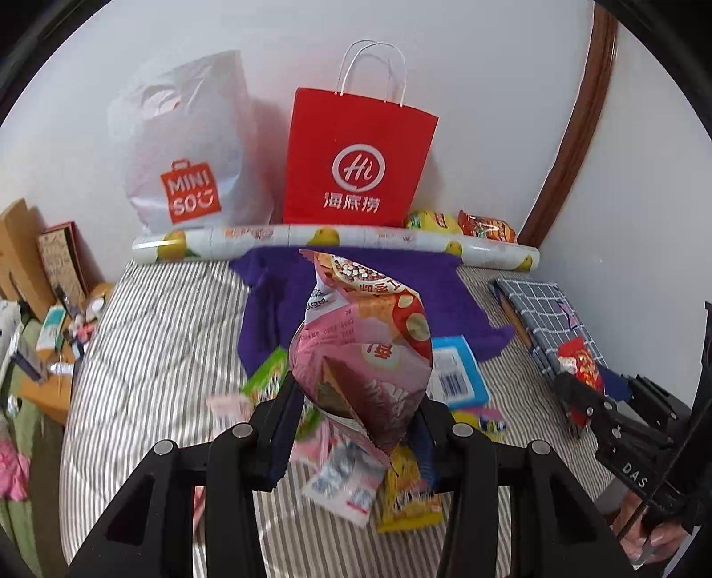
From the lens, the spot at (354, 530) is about 19 centimeters away.
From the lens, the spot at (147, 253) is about 34 centimeters away.
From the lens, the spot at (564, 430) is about 29 centimeters away.
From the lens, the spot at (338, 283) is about 9 centimeters away.
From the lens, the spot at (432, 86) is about 39 centimeters away.
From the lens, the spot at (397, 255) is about 46 centimeters away.
